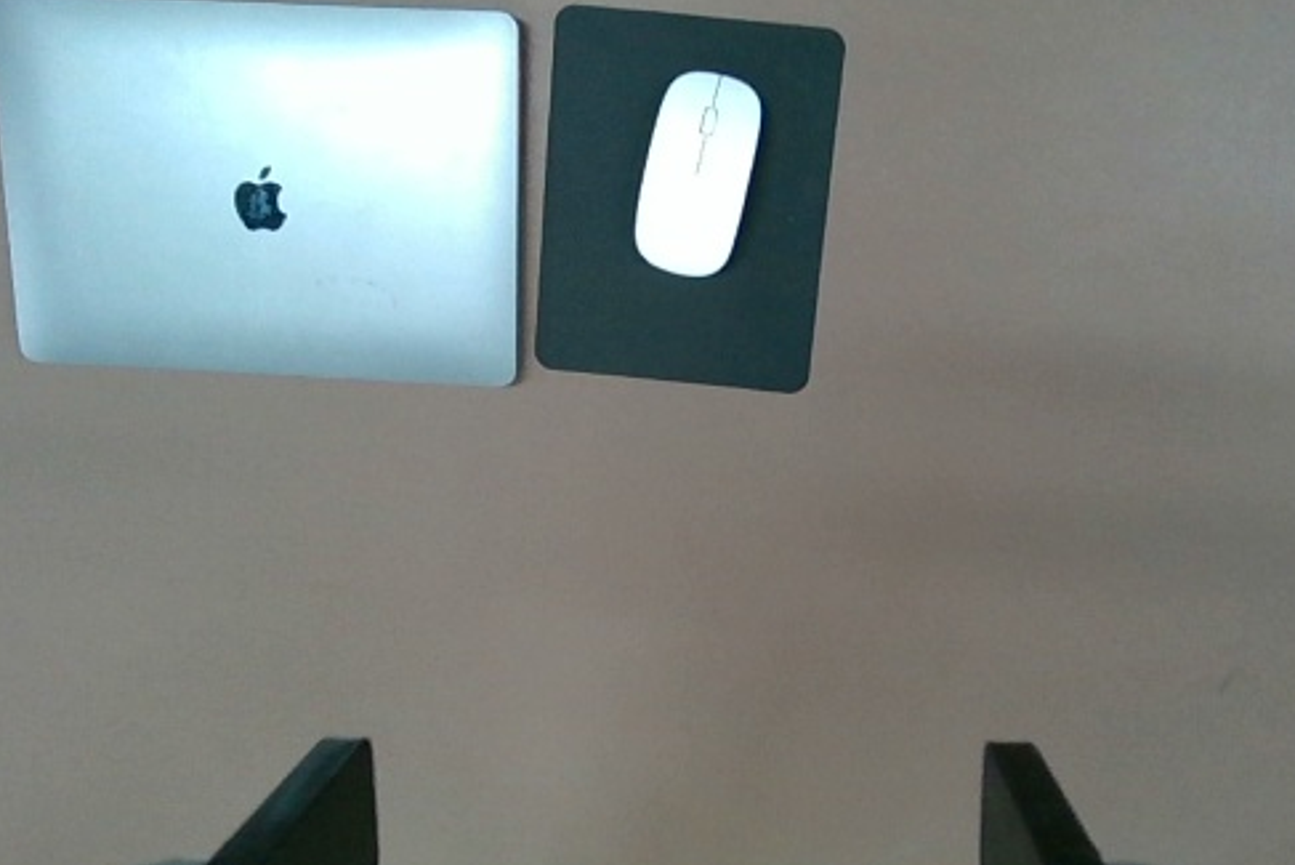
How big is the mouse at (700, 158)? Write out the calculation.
True span ≈ 11.1 cm
Edges: (674, 271), (720, 74)
Span in pixels = √((720 - 674)² + (271 - 74)²) = 202 px
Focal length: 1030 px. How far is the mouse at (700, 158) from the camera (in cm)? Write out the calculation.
Depth = focal length × true span / span in pixels = 1030 × 11.1 / 202 = 56.6 cm
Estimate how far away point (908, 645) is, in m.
0.648
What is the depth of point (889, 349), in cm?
61.1
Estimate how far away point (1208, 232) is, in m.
0.592
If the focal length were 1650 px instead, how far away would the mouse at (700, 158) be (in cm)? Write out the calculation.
Depth = focal length × true span / span in pixels = 1650 × 11.1 / 202 = 90.7 cm
